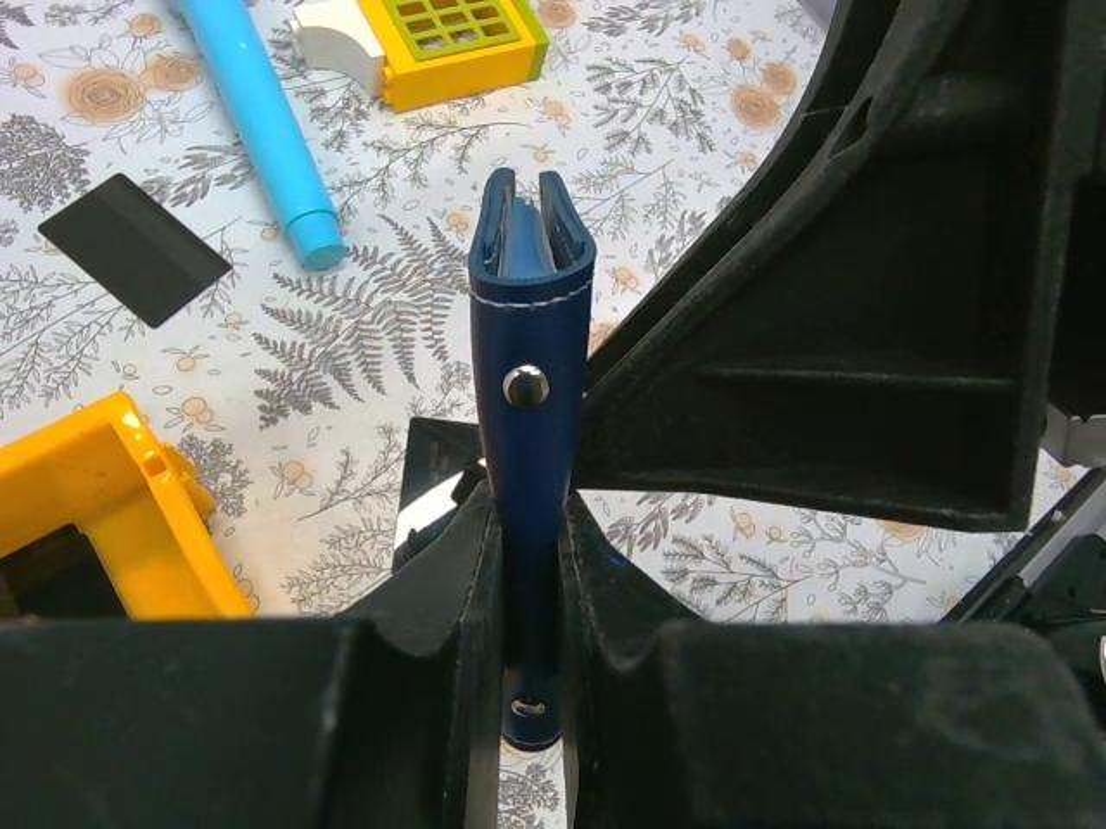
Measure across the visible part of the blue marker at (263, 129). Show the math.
Actual size ≈ 3.1 cm
Endpoints: (242, 139), (294, 116)
Size in pixels = sqrt((294 - 242)^2 + (139 - 116)^2) = 57 px
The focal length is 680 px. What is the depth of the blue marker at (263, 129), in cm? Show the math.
Depth = focal length * actual size / size in pixels = 680 * 3.1 / 57 = 37.0 cm
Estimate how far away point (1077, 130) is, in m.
0.084
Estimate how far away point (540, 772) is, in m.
0.322
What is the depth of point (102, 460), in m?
0.276
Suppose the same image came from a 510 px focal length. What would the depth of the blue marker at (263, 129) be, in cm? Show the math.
Depth = focal length * actual size / size in pixels = 510 * 3.1 / 57 = 27.7 cm
